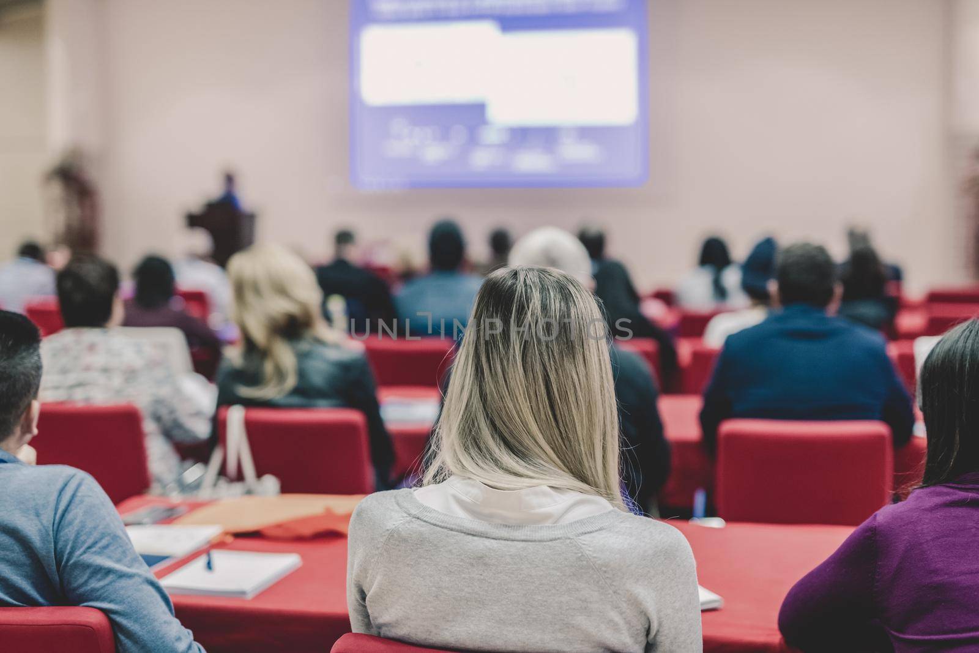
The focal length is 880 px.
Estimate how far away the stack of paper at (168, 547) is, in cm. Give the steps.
Edge pixels: (127, 534), (222, 531)
Real span: about 20.8 cm
Span in the image = sqrt((222 - 127)^2 + (534 - 531)^2) = 95 px
Depth = focal length * real span / span in the image = 880 * 20.8 / 95 = 192.7 cm
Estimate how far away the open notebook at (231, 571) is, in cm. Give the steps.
Edge pixels: (160, 583), (301, 561)
Real span: about 28.0 cm
Span in the image = sqrt((301 - 160)^2 + (583 - 561)^2) = 143 px
Depth = focal length * real span / span in the image = 880 * 28.0 / 143 = 172.3 cm
